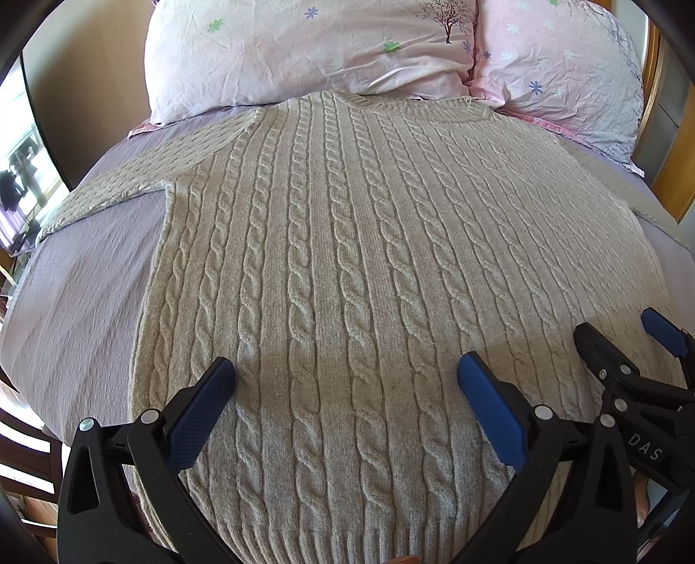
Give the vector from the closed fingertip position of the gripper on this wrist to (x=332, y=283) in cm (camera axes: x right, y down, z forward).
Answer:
(-0.7, -3.5, 0.3)

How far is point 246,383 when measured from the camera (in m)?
0.10

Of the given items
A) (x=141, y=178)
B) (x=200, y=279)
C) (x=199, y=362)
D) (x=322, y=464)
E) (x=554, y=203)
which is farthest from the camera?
(x=141, y=178)

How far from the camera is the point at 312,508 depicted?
0.07m

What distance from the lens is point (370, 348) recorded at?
11.4 cm

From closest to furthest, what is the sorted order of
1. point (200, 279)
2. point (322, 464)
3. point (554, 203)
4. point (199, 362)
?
1. point (322, 464)
2. point (199, 362)
3. point (200, 279)
4. point (554, 203)

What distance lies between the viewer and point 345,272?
13.7 cm

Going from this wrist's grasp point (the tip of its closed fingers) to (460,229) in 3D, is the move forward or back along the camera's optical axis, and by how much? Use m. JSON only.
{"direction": "forward", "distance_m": 0.023}

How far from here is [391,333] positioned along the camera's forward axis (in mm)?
118

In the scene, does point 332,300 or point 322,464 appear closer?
point 322,464

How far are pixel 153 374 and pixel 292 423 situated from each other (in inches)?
2.95

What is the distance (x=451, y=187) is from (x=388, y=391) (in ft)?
0.49

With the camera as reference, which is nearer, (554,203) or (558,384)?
(558,384)

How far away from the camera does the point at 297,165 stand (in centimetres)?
19.6

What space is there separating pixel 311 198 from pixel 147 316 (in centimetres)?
12.5

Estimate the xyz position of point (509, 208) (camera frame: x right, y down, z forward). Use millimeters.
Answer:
(121, -55, 168)

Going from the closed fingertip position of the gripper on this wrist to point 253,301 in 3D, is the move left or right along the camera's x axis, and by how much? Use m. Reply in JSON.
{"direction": "left", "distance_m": 0.046}

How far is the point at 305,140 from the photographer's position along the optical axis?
0.729ft

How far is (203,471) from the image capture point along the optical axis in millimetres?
80

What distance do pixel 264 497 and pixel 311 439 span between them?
0.03 m

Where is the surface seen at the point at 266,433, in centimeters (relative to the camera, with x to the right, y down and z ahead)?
(-3.3, 6.1, 9.3)

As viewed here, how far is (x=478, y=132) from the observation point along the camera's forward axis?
24.3 cm

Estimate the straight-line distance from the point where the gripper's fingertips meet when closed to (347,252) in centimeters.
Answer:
5.3

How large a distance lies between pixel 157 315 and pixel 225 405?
64 mm

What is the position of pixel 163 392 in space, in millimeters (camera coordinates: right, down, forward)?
(-87, 53, 98)

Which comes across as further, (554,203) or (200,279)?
(554,203)
